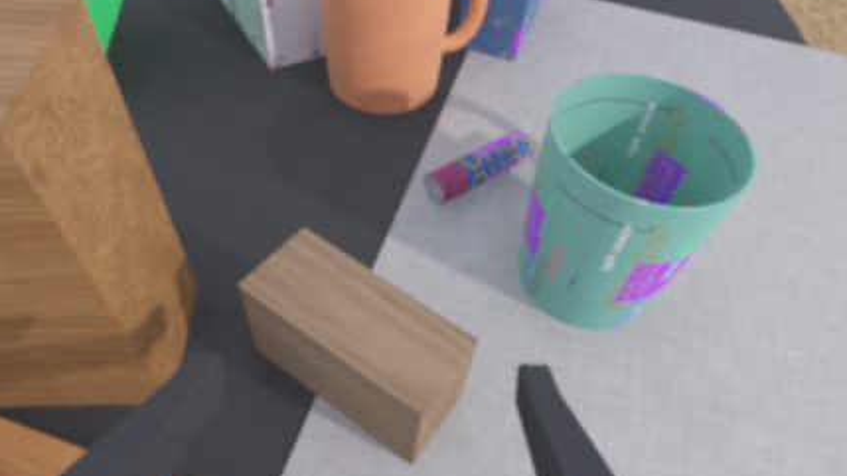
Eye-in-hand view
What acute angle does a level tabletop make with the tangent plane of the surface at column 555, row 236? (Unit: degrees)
about 86°
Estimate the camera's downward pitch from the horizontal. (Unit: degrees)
about 50°
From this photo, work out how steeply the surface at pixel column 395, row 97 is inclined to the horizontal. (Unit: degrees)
about 86°
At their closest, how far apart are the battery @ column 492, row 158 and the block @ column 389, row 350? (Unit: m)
about 0.084 m
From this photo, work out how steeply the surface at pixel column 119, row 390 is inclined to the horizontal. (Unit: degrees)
about 90°
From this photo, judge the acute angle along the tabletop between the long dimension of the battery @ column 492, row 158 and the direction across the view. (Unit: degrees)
about 38°
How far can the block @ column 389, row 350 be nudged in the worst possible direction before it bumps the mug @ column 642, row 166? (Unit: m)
about 0.057 m
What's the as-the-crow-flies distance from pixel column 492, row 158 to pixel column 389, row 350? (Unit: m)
about 0.151 m
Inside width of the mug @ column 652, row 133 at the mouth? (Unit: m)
about 0.076 m
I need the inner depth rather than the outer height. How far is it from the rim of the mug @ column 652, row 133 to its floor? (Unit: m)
about 0.088 m
